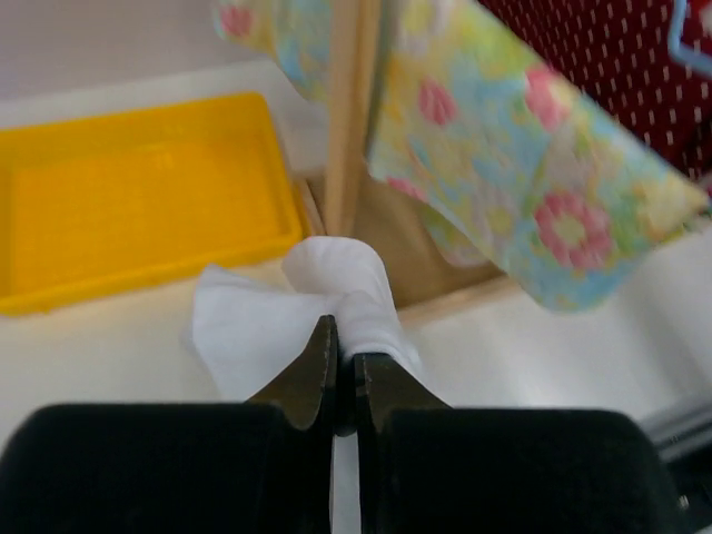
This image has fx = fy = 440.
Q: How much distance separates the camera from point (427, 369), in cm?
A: 9.6
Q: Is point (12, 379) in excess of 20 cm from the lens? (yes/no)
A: yes
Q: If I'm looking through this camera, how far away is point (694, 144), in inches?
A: 10.7
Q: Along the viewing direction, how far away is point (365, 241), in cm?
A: 59.0
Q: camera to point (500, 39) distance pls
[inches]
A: 9.4
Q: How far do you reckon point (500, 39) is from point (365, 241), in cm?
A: 36.7
